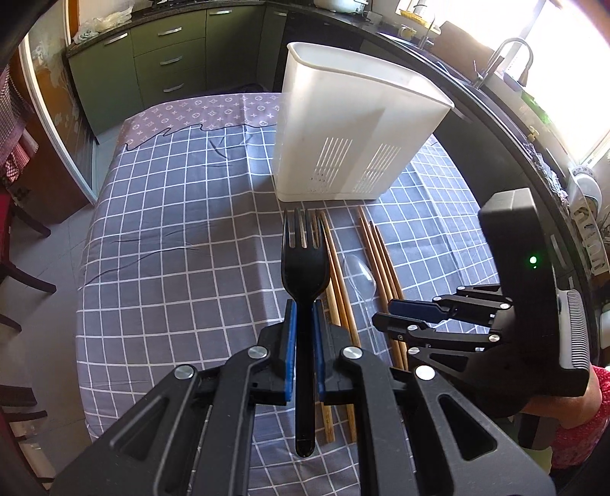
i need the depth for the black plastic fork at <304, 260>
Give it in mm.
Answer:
128
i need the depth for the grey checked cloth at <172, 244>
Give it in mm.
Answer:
209
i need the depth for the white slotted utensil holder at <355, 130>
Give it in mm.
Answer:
168
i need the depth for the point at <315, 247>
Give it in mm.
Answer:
131
